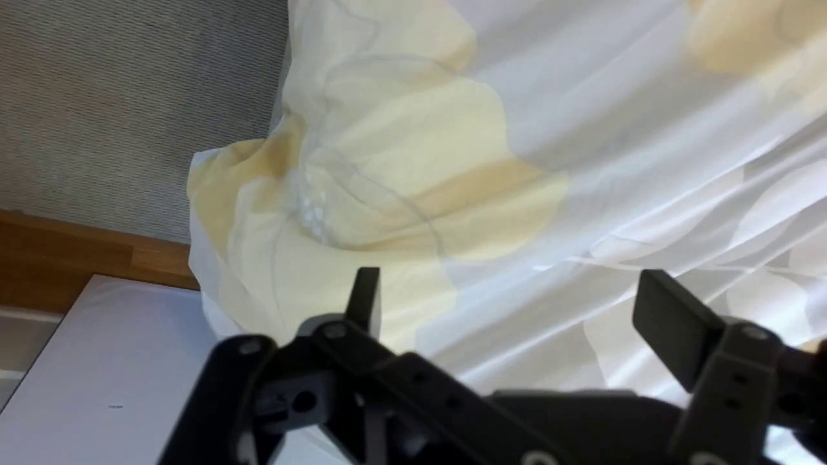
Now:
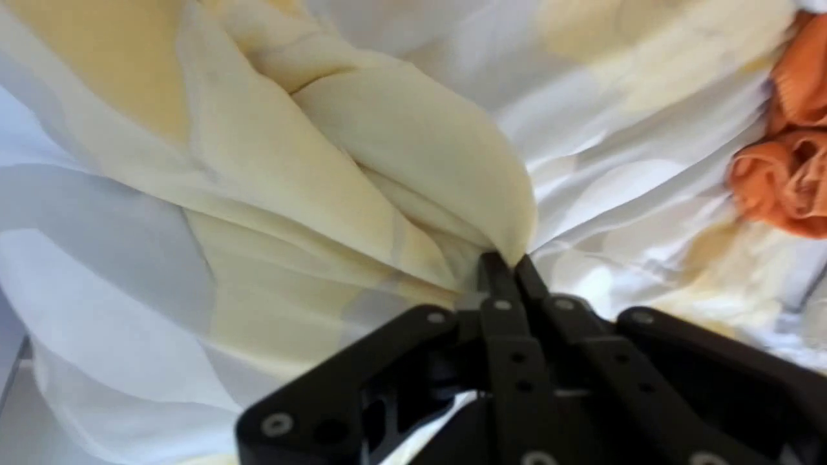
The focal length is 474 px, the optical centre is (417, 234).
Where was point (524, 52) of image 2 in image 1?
[681, 75]
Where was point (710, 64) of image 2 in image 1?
out of view
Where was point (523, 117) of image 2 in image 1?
[685, 137]
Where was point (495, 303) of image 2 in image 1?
on the gripper
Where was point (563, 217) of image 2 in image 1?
[734, 230]
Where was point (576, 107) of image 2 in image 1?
[743, 118]
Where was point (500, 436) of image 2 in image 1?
on the gripper
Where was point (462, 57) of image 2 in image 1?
[618, 92]
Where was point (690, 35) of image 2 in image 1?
out of view
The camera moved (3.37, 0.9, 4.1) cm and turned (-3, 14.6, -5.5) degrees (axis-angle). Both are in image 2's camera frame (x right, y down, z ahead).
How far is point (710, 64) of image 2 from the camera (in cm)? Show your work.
In image 1: out of view, so can't triangulate
Estimated depth ≈ 42.1 cm
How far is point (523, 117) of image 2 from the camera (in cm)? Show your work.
In image 1: (685, 137)
Lens distortion: small
With the camera's turn undone = (685, 137) rotated by (3, -14.6, 5.5) degrees = (553, 140)
Shift in x = 553 - 523 = 30 px
Pixels from centre = 553 - 417 = 136 px
Depth = (focal length * move right - pixels from centre * move ahead) / shift = (474 * 3.37 - 136 * 4.1) / 30 = (1597.38 - 557.6) / 30 = 1039.78 / 30 = 34.7 cm
